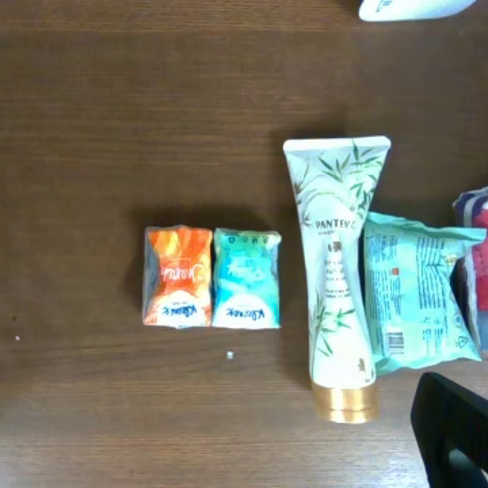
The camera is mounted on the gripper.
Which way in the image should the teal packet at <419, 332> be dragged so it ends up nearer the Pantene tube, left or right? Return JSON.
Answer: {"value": "left"}
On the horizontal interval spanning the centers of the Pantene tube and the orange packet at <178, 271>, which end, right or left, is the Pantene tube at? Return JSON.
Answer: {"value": "right"}
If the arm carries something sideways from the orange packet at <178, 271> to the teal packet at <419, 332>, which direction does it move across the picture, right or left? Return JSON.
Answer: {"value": "right"}
